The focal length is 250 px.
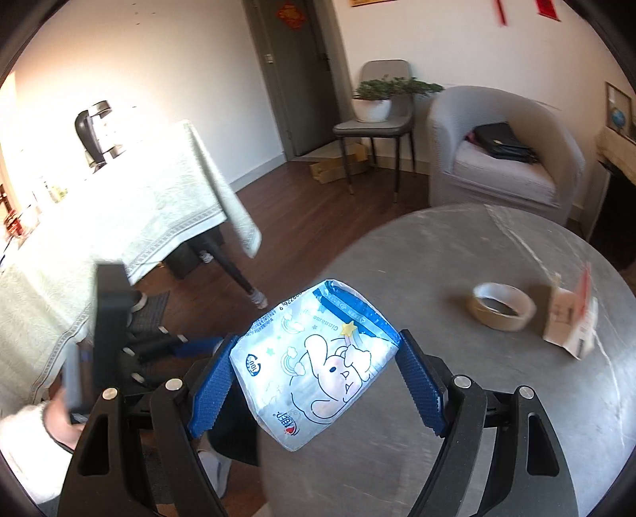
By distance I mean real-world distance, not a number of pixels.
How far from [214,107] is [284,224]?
121.7 cm

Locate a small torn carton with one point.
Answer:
[570, 321]

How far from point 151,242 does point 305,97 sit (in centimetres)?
228.8

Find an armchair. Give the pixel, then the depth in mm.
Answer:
(505,159), 751 mm

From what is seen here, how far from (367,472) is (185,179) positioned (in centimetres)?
61.8

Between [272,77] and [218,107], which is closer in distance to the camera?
[218,107]

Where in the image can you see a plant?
(373, 119)

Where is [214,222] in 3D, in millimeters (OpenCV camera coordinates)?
(-261, -114, 573)

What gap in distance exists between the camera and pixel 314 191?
5.269ft

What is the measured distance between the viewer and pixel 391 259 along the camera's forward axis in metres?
0.252

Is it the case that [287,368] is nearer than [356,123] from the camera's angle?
Yes

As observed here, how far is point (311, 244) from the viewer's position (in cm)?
117.0

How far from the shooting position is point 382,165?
1668mm

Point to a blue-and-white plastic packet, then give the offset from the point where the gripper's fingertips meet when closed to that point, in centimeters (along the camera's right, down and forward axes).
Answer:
(318, 370), offset (-0.1, 0.7, -3.1)

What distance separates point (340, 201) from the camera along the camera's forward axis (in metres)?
1.423

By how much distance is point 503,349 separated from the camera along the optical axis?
150mm

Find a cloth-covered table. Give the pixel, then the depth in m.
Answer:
(139, 206), 0.436 m

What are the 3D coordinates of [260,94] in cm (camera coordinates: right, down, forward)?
(-50.9, -155.9, 174.7)

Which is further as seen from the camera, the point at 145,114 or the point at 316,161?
the point at 316,161

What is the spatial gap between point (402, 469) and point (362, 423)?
45 millimetres

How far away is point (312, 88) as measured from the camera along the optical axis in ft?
6.662

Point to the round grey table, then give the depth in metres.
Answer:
(516, 364), 0.136 metres

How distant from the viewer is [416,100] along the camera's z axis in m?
1.141
